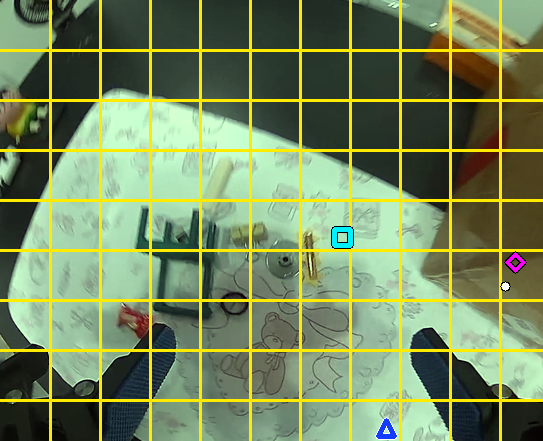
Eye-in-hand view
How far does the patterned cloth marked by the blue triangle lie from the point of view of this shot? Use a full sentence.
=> The z-distance from the camera to the patterned cloth marked by the blue triangle is 9.1 inches.
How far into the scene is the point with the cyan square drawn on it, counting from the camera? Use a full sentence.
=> From where the picture was taken, the point with the cyan square drawn on it is about 11.3 inches away.
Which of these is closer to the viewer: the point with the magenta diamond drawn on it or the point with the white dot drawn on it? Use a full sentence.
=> For the point with the magenta diamond drawn on it versus the point with the white dot drawn on it, closer to the camera is the point with the magenta diamond drawn on it.
